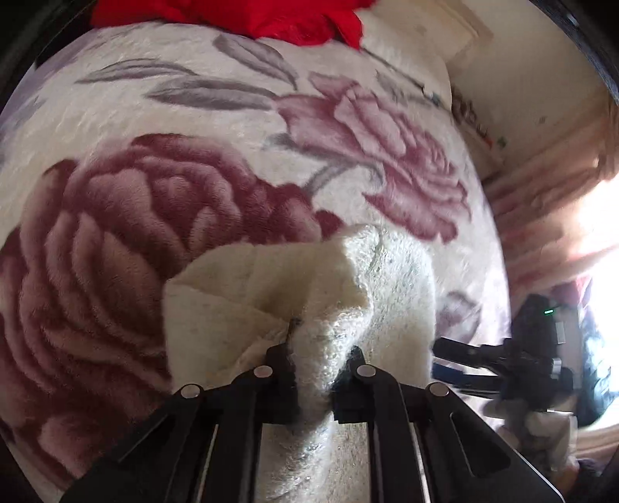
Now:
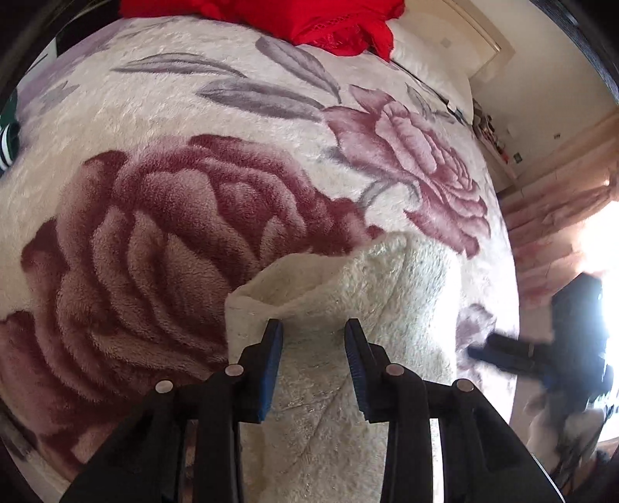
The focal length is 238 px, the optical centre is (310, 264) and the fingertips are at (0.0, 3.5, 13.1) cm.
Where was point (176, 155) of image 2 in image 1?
[118, 157]
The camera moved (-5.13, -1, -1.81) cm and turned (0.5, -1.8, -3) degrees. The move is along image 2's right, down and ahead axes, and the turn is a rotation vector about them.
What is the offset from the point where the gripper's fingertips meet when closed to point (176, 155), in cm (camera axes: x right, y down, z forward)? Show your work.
Match in image 1: (118, 157)
Lens distortion: too large to triangulate
Estimated depth ~ 18.8 cm
Right of the camera ~ -13.1 cm
Down from the camera ~ -10.6 cm
From the fingertips = (right, down, depth) - fingertips = (-13.1, -10.6, 18.8) - (0.0, 3.5, 13.1) = (-13.1, -14.1, 5.7) cm
Is that point where the fingertips would close? no
